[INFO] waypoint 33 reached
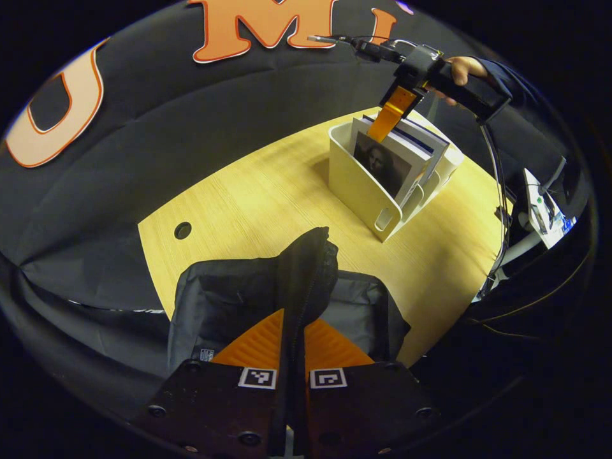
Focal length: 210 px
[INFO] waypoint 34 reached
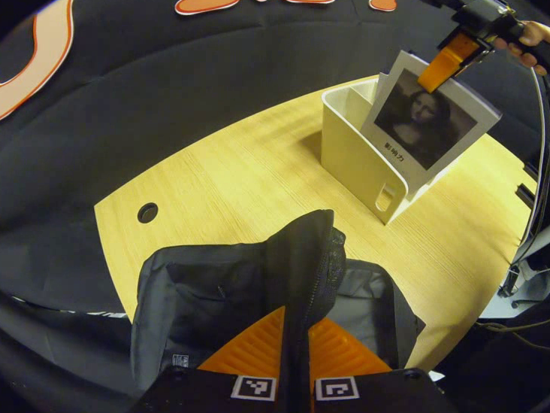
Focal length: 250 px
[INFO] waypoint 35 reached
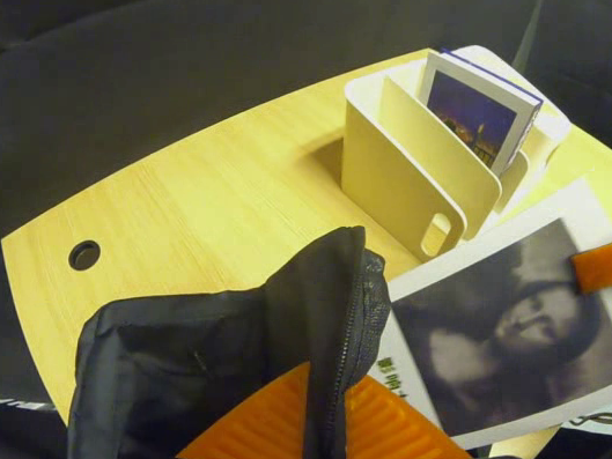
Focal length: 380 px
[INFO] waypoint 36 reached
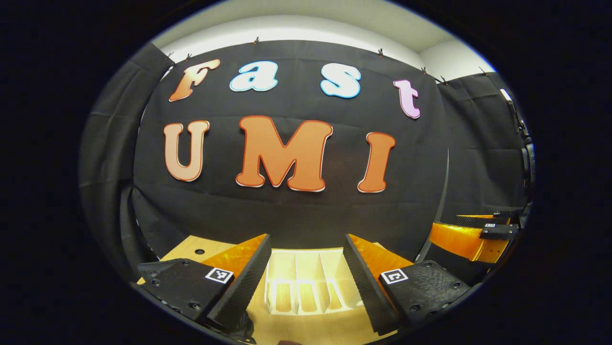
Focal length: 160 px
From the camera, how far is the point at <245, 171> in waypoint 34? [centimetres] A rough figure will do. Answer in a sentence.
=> The point at <245, 171> in waypoint 34 has a depth from the camera of 55 cm.
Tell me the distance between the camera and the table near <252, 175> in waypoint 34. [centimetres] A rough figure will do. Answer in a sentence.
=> From where the picture was taken, the table near <252, 175> in waypoint 34 is about 54 cm away.
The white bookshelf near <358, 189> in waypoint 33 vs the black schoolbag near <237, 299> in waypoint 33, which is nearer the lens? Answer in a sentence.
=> From the camera's viewpoint, the closer of the white bookshelf near <358, 189> in waypoint 33 and the black schoolbag near <237, 299> in waypoint 33 is the black schoolbag.
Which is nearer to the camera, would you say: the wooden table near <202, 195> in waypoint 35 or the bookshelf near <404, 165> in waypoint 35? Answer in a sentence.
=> Between the wooden table near <202, 195> in waypoint 35 and the bookshelf near <404, 165> in waypoint 35, the lens is nearest to the bookshelf.
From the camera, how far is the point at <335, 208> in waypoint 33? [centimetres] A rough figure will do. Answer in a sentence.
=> Looking through the camera, the point at <335, 208> in waypoint 33 is about 52 cm away.
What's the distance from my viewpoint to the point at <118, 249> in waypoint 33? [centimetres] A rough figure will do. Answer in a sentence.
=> The distance between the camera and the point at <118, 249> in waypoint 33 comes out to 49 cm.
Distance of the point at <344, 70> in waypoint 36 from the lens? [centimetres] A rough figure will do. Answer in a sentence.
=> The camera is separated from the point at <344, 70> in waypoint 36 by 57 cm.
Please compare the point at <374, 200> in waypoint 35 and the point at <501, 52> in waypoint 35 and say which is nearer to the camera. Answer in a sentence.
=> Between the point at <374, 200> in waypoint 35 and the point at <501, 52> in waypoint 35, the lens is nearest to the point at <374, 200> in waypoint 35.
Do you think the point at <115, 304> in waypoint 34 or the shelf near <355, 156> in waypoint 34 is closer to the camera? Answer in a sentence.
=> Of the point at <115, 304> in waypoint 34 and the shelf near <355, 156> in waypoint 34, the one in front from the camera's view is the shelf near <355, 156> in waypoint 34.
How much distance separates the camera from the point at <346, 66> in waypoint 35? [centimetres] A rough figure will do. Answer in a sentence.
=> Seen from the camera, the point at <346, 66> in waypoint 35 lies at a depth of 72 cm.
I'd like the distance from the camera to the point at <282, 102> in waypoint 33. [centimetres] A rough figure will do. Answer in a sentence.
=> The distance from the camera to the point at <282, 102> in waypoint 33 is 47 cm.
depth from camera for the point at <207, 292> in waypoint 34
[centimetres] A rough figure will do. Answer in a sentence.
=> The distance from the camera to the point at <207, 292> in waypoint 34 is 34 cm.
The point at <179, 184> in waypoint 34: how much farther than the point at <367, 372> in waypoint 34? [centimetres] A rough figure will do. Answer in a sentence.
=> Taking the point at <367, 372> in waypoint 34 as the reference, the point at <179, 184> in waypoint 34 is farther away by 48 cm.
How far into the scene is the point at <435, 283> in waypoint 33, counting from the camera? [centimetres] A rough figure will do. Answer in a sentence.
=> The camera is separated from the point at <435, 283> in waypoint 33 by 41 cm.
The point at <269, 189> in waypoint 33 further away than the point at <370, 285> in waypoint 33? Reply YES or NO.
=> YES
